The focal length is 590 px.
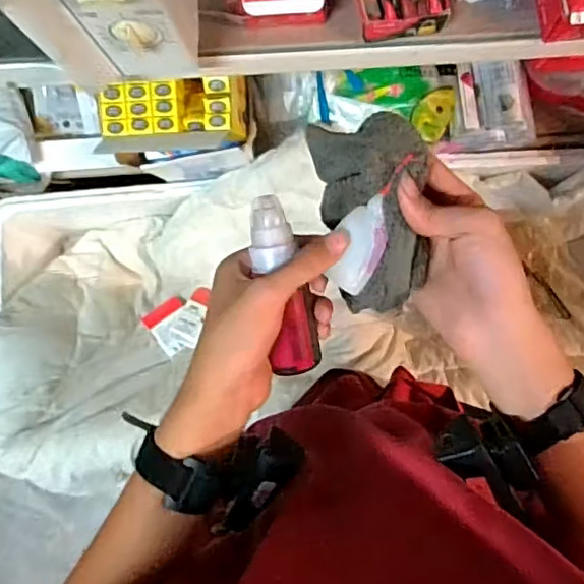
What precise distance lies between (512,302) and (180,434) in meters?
0.22

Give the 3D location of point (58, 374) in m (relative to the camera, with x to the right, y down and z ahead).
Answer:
(-0.397, 0.137, 1.089)

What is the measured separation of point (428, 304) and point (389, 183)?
0.280ft

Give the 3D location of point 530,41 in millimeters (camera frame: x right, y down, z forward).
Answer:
(284, -299, 645)

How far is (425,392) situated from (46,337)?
0.74 metres

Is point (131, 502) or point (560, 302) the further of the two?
point (560, 302)

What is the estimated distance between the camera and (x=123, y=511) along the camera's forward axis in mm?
393

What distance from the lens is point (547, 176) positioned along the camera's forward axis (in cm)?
102.7

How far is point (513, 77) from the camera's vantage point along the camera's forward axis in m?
0.93

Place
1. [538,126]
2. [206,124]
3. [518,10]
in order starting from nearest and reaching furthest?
[518,10]
[206,124]
[538,126]

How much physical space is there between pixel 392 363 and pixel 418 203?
2.052ft

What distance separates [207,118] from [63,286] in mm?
488

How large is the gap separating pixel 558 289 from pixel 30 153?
0.96 metres

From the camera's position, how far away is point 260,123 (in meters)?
1.03

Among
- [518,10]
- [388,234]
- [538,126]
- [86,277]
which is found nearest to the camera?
[388,234]

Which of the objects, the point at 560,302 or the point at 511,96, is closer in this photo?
the point at 511,96

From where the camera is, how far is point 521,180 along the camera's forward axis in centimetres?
102.8

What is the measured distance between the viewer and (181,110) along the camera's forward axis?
33.04 inches

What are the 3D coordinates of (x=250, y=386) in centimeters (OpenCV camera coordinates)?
(-2.4, 5.9, 38.9)

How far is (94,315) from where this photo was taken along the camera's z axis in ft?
3.73

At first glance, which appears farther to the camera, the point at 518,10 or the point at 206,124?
the point at 206,124

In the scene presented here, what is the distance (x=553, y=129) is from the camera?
40.28 inches

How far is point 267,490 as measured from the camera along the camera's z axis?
41.1 cm
